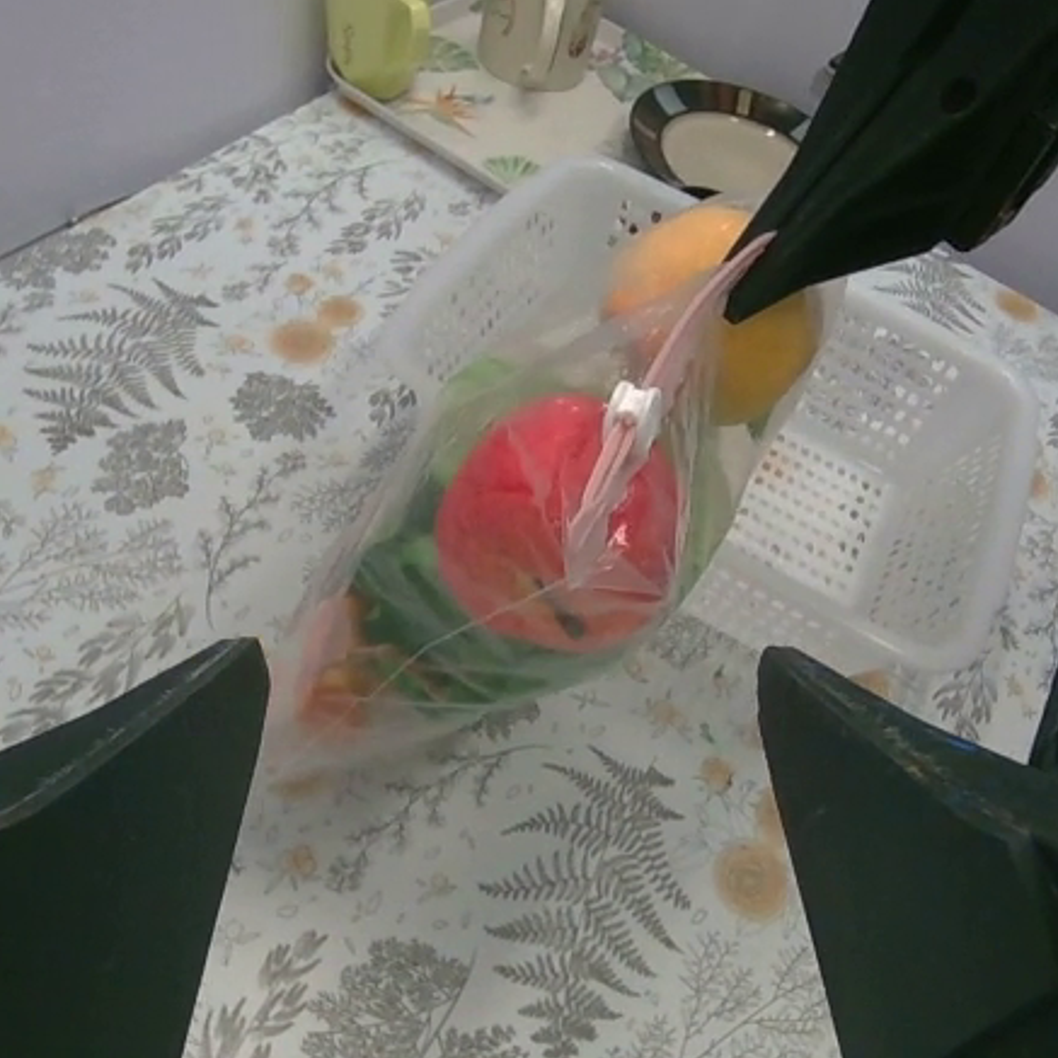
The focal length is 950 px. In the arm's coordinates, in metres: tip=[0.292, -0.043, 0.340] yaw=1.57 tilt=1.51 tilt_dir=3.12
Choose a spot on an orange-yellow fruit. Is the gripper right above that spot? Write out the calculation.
Orange-yellow fruit: pixel (763, 349)
Going straight down, the gripper lands at: (361, 1025)
Offset right in the picture ≈ 0.094 m
Offset up in the picture ≈ 0.156 m
Picture right, in the arm's axes = (cos(yaw), sin(yaw)) = (cos(1.57), sin(1.57)) = (0.001, 1.000)
Picture up, in the arm's axes = (-sin(yaw), cos(yaw)) = (-1.000, 0.001)
Move = offset right · picture right + offset up · picture up = 0.094 · (0.001, 1.000) + 0.156 · (-1.000, 0.001) = (-0.156, 0.094) m
Target = tip + move = (0.292, -0.043) + (-0.156, 0.094) = (0.136, 0.051) m
Distance to move = √((-0.156)² + 0.094²) = 0.182 m
Lined up (within 0.02 m)? 0.182 ≥ 0.02, so no
